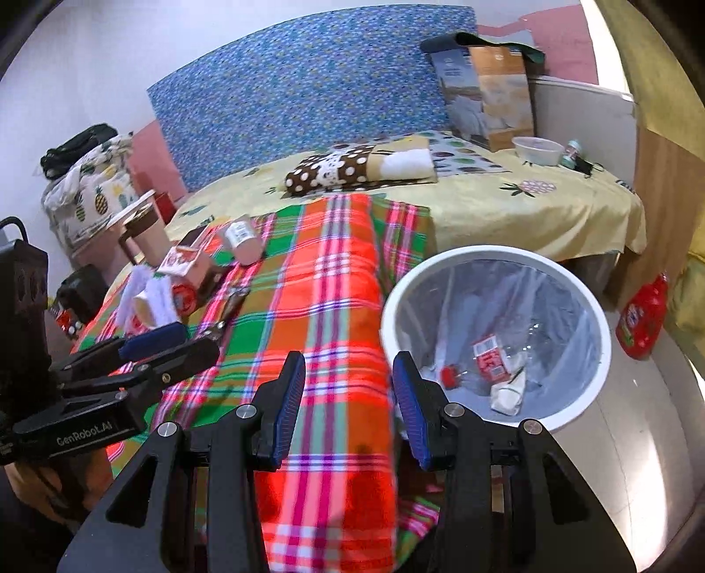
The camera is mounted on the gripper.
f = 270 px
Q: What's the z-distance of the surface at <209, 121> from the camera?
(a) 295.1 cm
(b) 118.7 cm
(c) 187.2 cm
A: (b)
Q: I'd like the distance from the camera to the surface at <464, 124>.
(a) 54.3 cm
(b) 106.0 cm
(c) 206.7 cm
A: (b)
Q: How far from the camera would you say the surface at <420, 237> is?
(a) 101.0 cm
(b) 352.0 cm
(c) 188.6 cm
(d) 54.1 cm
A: (d)
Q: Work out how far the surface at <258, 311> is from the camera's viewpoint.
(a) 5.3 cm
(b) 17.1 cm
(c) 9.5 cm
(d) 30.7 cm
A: (d)
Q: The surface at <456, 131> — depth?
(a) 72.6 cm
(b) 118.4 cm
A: (b)
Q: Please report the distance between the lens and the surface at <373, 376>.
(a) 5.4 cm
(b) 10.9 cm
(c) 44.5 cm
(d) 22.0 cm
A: (d)
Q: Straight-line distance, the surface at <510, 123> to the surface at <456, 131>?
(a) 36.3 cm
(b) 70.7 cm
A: (a)
